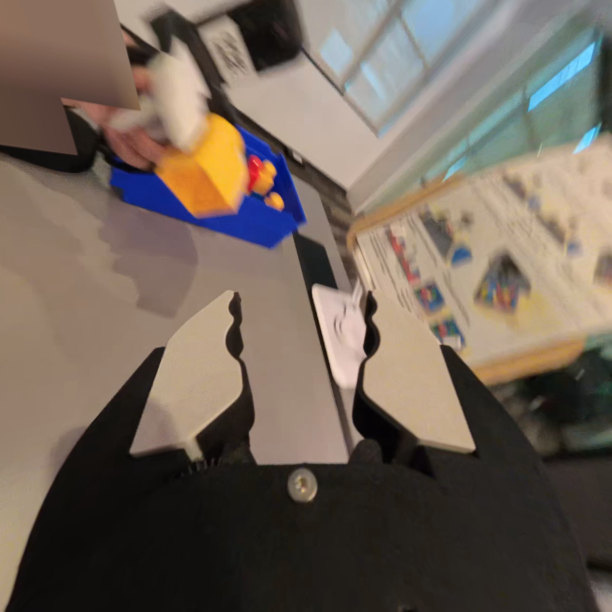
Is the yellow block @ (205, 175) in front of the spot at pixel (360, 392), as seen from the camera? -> Nope.
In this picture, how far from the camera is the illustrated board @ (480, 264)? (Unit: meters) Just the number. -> 0.384
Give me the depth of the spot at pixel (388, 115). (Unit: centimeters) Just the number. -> 297.1
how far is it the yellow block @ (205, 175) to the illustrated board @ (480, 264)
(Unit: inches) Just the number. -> 15.7
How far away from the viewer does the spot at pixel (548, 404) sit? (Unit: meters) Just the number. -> 4.541
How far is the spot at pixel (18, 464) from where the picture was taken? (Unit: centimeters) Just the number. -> 19.8
